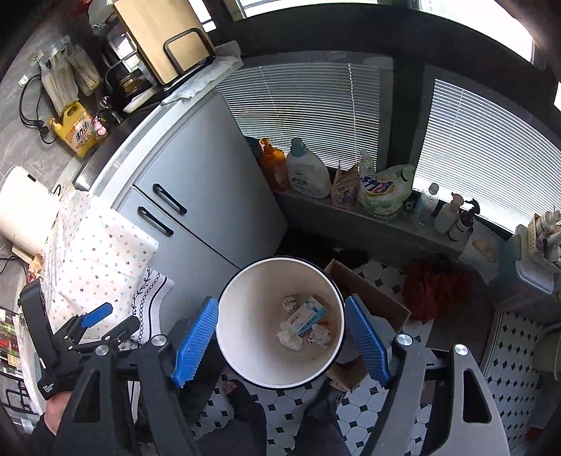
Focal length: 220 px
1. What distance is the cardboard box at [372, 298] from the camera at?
0.621 meters
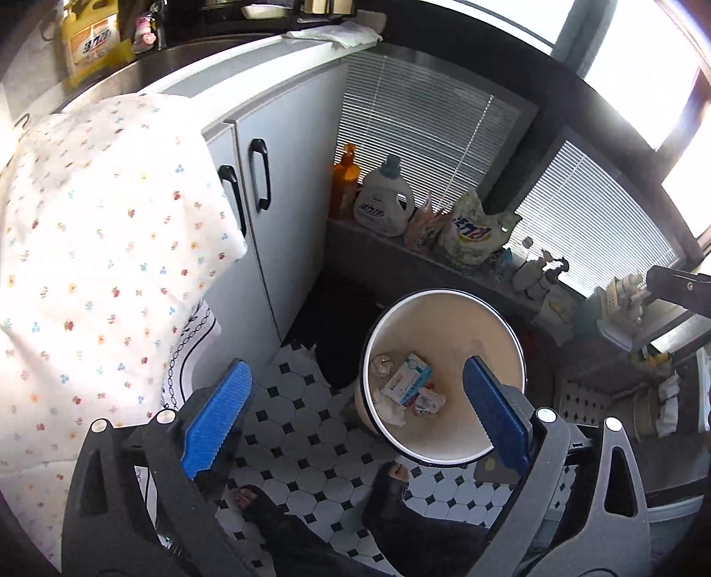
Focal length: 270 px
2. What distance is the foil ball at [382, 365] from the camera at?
0.530 meters
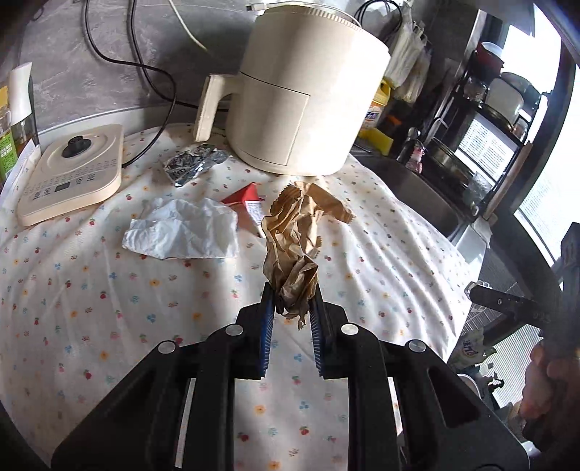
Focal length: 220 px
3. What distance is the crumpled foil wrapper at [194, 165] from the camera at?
0.250 meters
